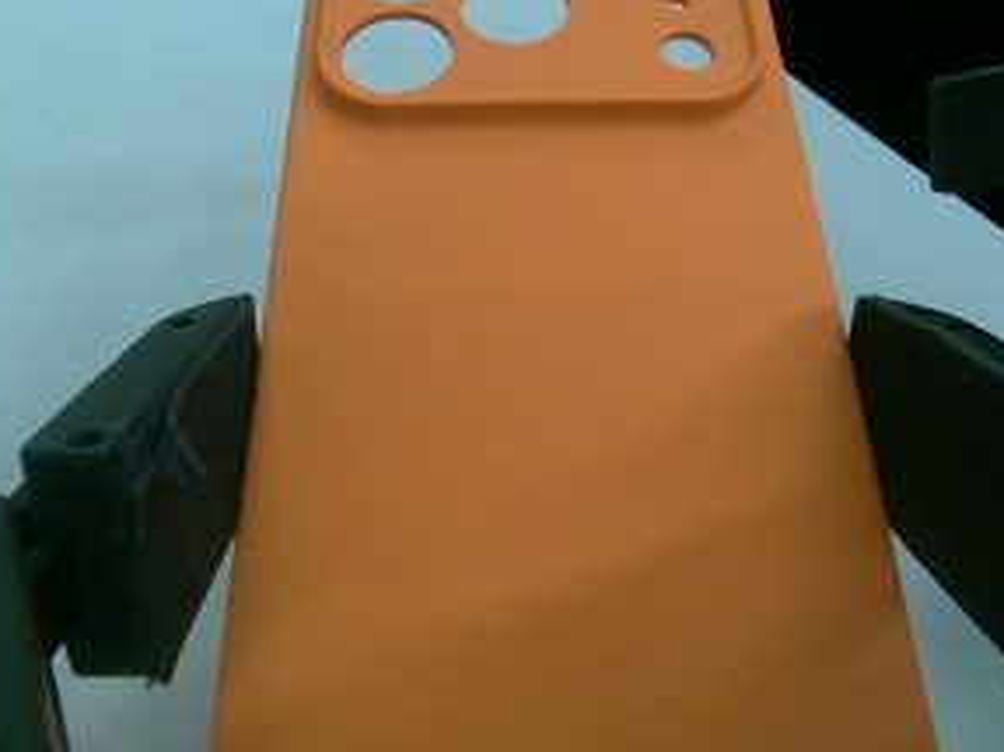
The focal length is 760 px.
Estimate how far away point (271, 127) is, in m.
0.248
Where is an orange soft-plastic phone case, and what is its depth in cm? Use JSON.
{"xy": [568, 561], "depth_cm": 7.9}
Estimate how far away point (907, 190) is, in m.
0.392
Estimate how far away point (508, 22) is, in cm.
36.6
